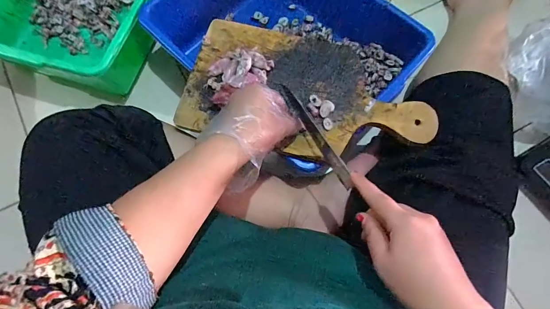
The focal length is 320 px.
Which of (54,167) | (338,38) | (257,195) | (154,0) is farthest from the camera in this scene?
(338,38)

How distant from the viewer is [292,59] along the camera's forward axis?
0.470 m

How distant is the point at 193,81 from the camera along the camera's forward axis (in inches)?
18.19

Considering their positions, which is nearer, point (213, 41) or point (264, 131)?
point (264, 131)

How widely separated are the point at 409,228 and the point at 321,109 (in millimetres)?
203

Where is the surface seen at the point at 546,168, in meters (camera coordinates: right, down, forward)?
(0.434, 0.023, 0.513)

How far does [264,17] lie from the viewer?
65.0 centimetres

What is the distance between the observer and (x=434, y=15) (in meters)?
0.646

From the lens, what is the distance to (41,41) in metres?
0.632

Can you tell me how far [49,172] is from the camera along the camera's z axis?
0.392m

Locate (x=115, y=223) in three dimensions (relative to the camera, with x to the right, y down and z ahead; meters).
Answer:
(-0.138, 0.060, 0.278)

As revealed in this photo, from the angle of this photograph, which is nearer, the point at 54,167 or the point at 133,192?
the point at 133,192

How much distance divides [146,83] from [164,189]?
15.36 inches

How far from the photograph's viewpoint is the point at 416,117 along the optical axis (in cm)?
44.0

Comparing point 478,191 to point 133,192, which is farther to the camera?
point 478,191

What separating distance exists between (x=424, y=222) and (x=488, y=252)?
16.9 cm

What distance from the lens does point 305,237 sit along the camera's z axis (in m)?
0.389

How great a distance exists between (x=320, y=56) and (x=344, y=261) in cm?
29.0

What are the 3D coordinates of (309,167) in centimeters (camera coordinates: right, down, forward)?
(4.7, 1.7, 44.2)

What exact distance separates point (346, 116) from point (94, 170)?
0.330 metres

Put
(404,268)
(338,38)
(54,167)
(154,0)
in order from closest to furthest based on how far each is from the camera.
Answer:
(404,268) < (54,167) < (154,0) < (338,38)

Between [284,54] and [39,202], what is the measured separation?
0.373m

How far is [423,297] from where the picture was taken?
271mm
